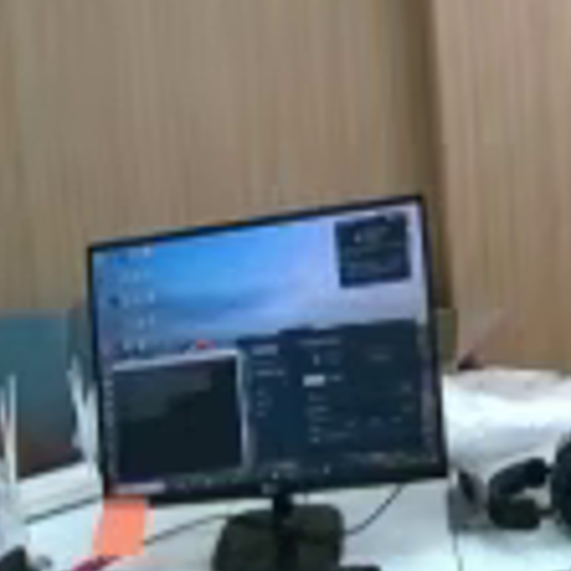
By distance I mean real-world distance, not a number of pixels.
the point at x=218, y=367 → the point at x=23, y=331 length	66 inches.
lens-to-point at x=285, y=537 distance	46 inches.
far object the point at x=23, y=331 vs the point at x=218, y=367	The point at x=23, y=331.
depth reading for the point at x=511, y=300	105 inches.
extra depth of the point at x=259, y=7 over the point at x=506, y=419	62 inches.
